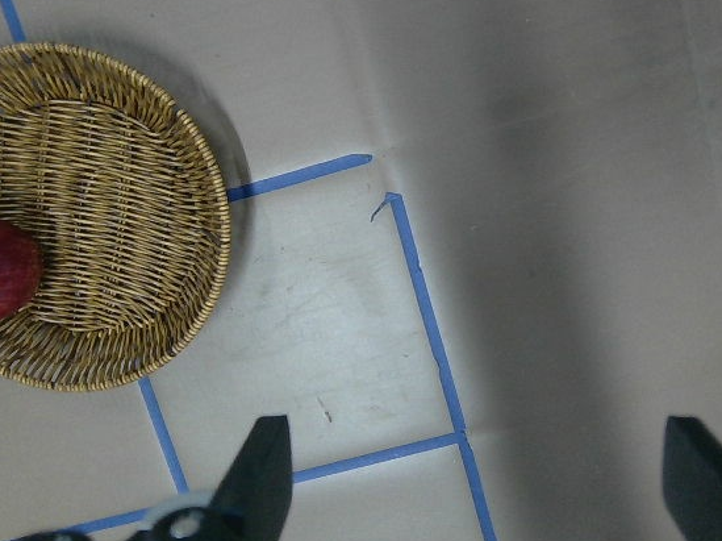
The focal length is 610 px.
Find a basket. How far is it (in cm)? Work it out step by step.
Pixel: (101, 167)
Edges: (109, 58), (109, 386)
Span in the image = 386 - 58 = 328 px
True span ≈ 23.0 cm
Distance from the camera = focal length · true span / span in the image = 610 · 23.0 / 328 = 42.8 cm
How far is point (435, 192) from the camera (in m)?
0.456
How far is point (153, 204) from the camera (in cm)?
45.3
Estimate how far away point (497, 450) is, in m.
0.489
